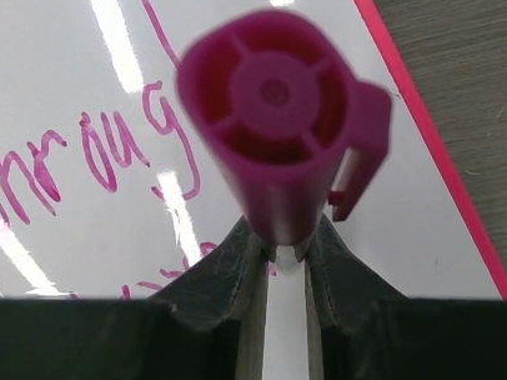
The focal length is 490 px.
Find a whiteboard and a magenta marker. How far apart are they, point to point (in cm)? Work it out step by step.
Whiteboard: pixel (41, 126), depth ≈ 18.4 cm
Magenta marker: pixel (277, 106), depth ≈ 5.9 cm
Gap in the image plane ≈ 9.4 cm
Depth gap = 18.4 − 5.9 = 12.5 cm
Distance = √(gap in the image plane² + depth gap²) = √(9.4² + 12.5²) = 15.6 cm
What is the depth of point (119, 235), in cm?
19.1
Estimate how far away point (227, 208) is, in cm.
18.9
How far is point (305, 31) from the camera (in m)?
0.061
